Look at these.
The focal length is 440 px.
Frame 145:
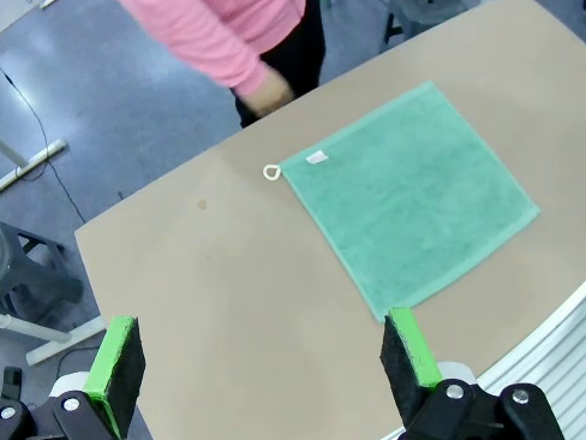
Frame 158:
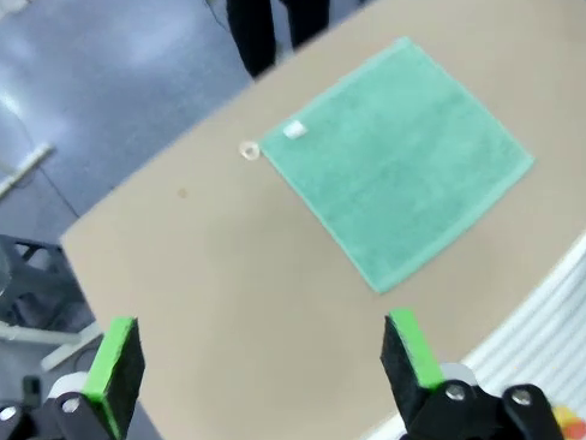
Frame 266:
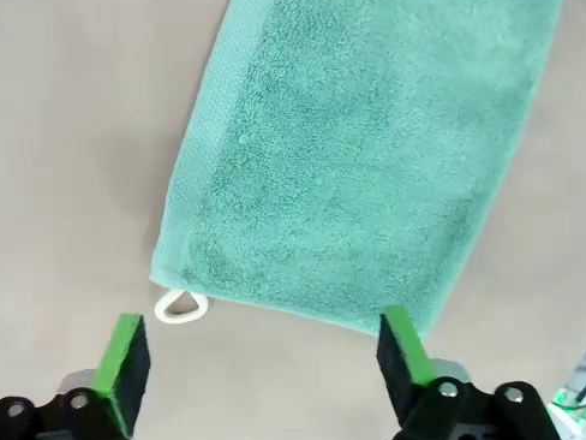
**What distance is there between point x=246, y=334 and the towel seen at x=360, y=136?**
0.13 m

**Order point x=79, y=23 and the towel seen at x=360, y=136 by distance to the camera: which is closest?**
point x=79, y=23

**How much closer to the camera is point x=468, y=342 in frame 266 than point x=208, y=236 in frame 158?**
0.42 m

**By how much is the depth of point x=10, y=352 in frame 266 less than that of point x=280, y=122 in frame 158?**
0.53 m

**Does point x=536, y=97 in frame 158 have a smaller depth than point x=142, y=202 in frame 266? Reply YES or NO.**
NO

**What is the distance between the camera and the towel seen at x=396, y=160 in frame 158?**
0.69 m

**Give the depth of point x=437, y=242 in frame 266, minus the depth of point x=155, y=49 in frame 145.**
-1.96 m

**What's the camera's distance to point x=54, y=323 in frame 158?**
1.71 m

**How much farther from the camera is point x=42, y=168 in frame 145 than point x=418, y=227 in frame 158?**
1.35 m

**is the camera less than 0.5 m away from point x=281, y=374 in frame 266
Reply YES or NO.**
YES

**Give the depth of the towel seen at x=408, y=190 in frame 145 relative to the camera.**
0.74 m

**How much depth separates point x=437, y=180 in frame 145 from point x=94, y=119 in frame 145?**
1.34 m

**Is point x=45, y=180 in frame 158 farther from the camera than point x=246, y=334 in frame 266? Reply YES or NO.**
YES

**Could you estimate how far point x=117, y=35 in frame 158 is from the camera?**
2.16 m

